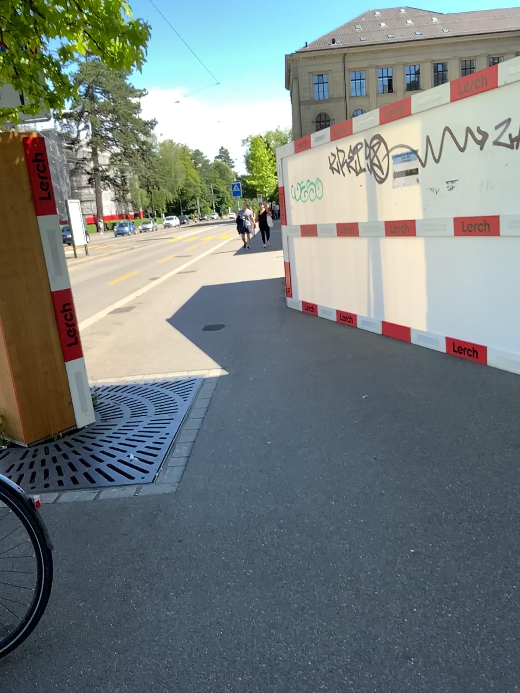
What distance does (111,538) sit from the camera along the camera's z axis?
2.61 metres

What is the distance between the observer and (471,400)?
378 centimetres

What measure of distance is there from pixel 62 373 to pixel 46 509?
1.36 meters

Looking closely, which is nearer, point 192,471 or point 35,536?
point 35,536

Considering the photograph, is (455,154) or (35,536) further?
(455,154)

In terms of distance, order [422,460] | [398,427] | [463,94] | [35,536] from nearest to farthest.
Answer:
1. [35,536]
2. [422,460]
3. [398,427]
4. [463,94]

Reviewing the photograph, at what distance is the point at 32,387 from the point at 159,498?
5.04 ft

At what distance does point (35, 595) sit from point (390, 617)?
1.24 meters

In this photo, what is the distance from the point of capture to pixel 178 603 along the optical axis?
213 cm

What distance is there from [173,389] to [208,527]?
7.56 feet

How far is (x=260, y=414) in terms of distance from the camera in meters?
3.94

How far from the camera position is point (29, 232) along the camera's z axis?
12.4 ft

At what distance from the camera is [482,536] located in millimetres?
2316

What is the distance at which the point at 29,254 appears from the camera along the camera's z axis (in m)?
3.78

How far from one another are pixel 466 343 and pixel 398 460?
76.8 inches

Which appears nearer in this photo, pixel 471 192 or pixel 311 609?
pixel 311 609

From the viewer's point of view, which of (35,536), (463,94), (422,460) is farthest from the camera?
(463,94)

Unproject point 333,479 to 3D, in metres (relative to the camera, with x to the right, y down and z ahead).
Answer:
(0.36, 0.68, 2.92)

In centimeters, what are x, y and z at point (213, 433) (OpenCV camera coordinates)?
(-30, 57, 371)

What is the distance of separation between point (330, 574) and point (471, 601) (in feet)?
1.65

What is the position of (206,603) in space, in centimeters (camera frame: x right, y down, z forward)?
(-20, 94, 211)

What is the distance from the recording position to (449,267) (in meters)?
4.73

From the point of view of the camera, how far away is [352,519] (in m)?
2.53
